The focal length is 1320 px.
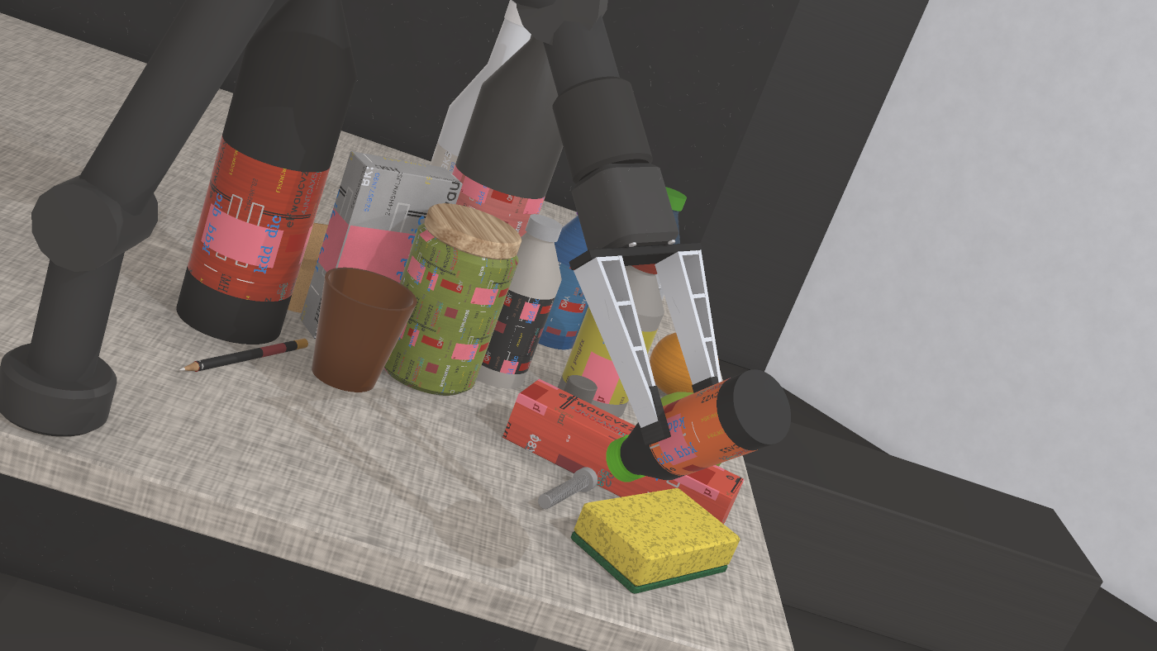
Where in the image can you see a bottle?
(707, 430)

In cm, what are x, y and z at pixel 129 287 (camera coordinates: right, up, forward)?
(-37.6, 3.2, 110.5)

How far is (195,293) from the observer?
107.0 cm

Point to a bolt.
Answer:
[569, 487]

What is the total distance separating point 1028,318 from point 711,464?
9.646 feet

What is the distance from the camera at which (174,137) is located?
806 mm

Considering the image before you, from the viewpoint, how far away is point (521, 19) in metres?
0.877

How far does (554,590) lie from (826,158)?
306.8 centimetres

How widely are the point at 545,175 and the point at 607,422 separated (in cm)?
24.7

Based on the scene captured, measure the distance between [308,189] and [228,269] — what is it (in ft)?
0.299

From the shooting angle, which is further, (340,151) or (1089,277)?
(1089,277)

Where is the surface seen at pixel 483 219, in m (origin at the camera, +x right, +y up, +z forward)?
(-0.081, 0.090, 1.123)

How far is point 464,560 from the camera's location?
2.954 ft

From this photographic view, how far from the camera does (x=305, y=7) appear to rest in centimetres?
100.3

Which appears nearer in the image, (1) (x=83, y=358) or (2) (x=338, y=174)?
(1) (x=83, y=358)

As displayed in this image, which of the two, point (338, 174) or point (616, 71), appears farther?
point (338, 174)

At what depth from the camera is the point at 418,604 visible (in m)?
2.028

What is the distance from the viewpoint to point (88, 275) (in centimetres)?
83.5

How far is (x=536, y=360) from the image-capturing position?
50.02 inches
